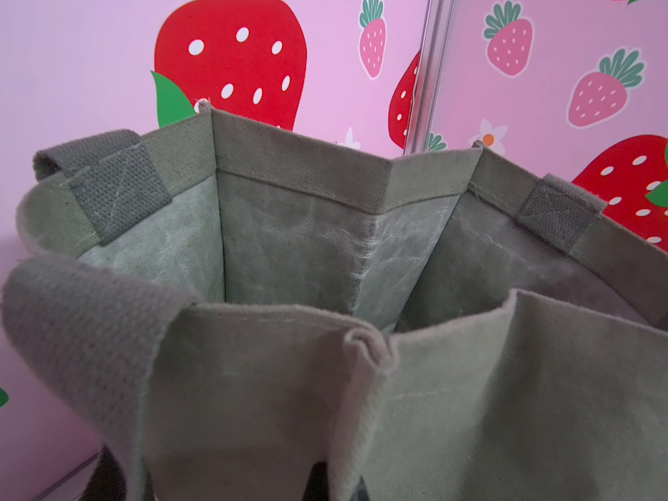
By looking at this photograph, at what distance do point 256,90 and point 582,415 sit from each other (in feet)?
1.17

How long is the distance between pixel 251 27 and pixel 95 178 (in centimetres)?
26.4

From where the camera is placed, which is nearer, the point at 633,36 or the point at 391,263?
the point at 391,263

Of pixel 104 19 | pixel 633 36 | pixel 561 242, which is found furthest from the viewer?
pixel 633 36

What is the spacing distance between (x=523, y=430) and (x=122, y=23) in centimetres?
31.2

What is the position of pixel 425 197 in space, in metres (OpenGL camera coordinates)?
(0.054, 0.028, -0.208)

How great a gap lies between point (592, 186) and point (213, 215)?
58.4cm

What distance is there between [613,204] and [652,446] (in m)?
0.57

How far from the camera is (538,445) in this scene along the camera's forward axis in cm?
9.6

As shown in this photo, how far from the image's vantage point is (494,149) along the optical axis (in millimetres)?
607

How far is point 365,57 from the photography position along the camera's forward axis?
1.595 feet

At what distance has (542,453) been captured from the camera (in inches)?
3.79

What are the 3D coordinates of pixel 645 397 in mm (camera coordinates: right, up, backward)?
(78, -35, -85)

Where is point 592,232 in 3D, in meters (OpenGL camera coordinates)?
(0.131, 0.008, -0.177)

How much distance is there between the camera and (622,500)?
0.09 m

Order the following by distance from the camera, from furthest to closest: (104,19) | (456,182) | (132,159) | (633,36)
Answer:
(633,36) → (104,19) → (456,182) → (132,159)

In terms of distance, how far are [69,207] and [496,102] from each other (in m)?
0.62

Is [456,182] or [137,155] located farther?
[456,182]

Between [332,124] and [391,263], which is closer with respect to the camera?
[391,263]

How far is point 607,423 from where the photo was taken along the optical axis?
8.9 cm

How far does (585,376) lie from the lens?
0.09 metres

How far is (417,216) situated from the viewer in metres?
0.21

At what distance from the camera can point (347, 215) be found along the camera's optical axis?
0.19 metres
